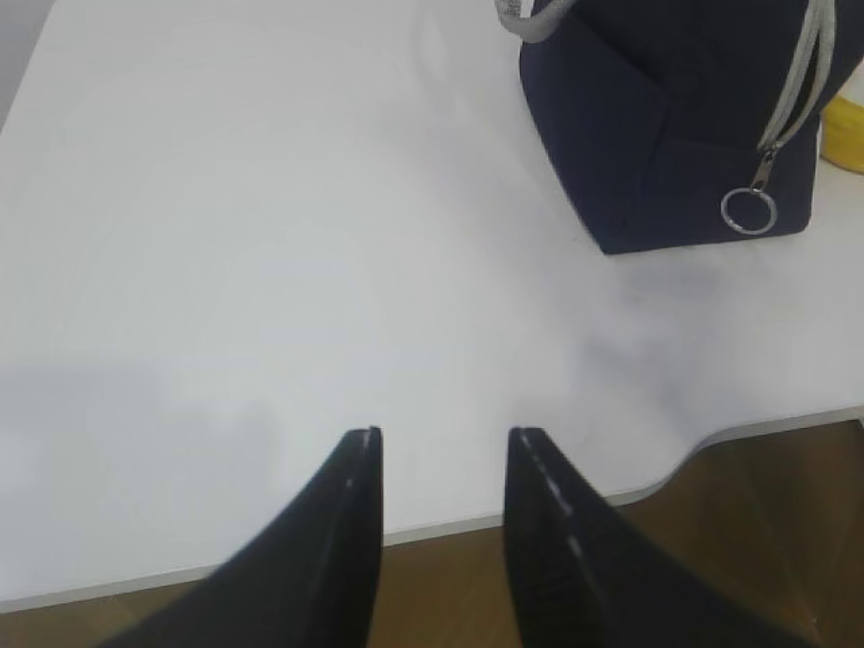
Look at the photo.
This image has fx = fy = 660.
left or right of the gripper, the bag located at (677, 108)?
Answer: Right
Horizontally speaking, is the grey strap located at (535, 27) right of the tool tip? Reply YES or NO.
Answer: YES
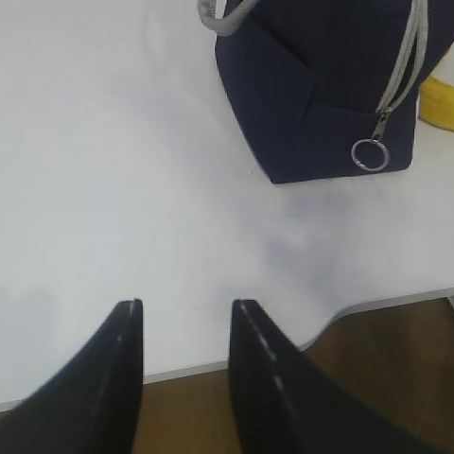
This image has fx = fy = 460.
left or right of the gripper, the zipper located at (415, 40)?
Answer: Right
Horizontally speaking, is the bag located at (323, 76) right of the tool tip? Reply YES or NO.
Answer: YES
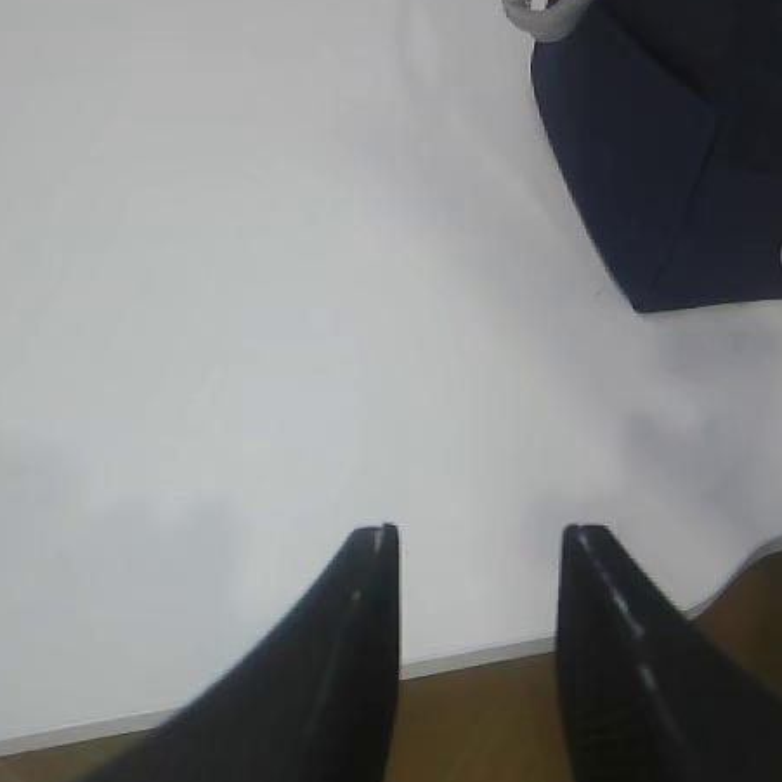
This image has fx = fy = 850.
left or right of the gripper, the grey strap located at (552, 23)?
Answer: Right
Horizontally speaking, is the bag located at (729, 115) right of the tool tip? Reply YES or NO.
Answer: YES
